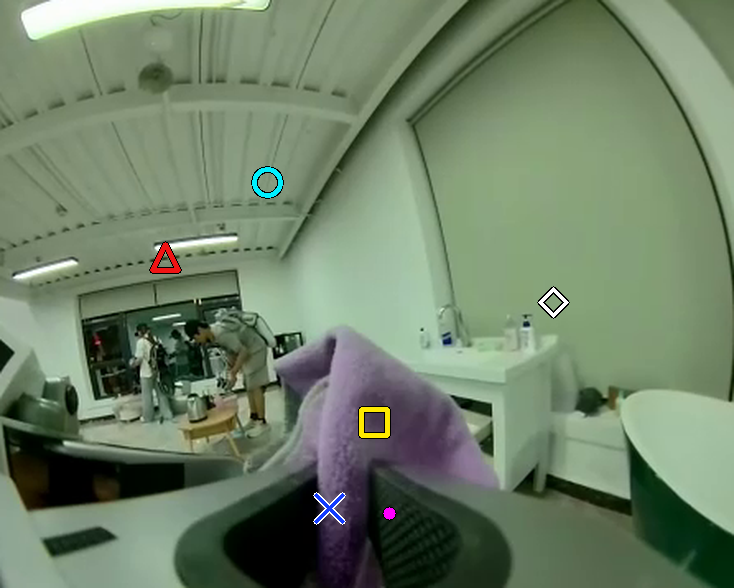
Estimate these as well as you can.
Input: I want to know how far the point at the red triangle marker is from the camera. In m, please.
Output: 4.00
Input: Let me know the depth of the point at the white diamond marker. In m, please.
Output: 1.14
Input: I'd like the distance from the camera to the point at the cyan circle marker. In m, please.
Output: 2.87
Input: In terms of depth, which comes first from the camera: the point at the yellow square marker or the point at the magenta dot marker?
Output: point at the magenta dot marker
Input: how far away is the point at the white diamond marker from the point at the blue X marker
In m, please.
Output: 1.44
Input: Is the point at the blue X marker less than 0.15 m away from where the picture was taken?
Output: yep
